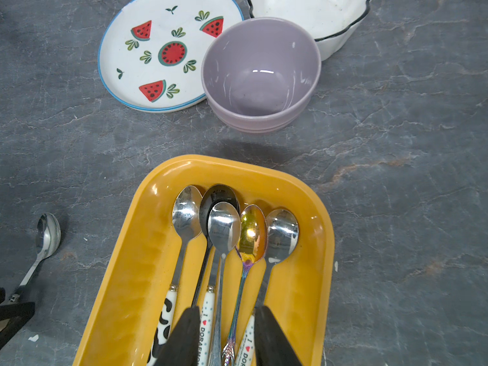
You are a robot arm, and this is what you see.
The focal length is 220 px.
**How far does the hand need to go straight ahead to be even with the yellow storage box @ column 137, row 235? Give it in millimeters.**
About 96 mm.

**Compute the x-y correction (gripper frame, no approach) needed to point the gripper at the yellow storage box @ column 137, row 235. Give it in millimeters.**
81 mm left and 31 mm down.

